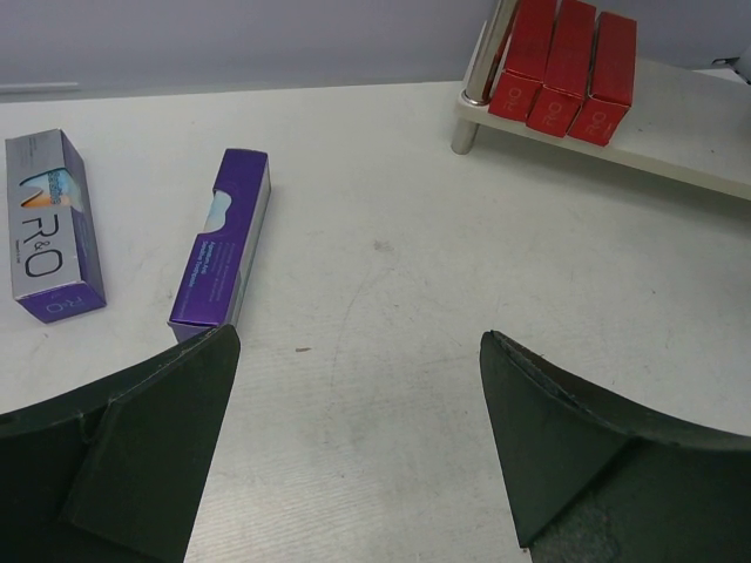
the purple carton at (x=221, y=235) forward offset from fingertips along the approach axis: 18 cm
lateral gap from the gripper to the purple carton at (x=221, y=235): left 12 cm
